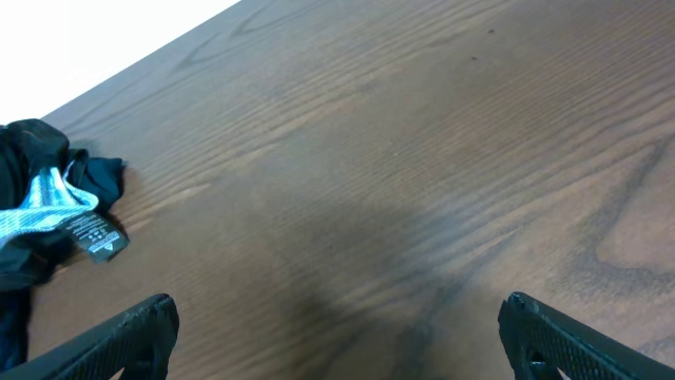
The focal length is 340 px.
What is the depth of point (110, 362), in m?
0.07
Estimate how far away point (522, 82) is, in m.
0.26
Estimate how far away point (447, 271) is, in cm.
20.2
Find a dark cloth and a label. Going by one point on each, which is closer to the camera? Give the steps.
Dark cloth: at (34, 143), depth ≈ 32.4 cm
Label: at (97, 236), depth ≈ 28.9 cm
Depths: 28.9 < 32.4
Closer to the camera: label
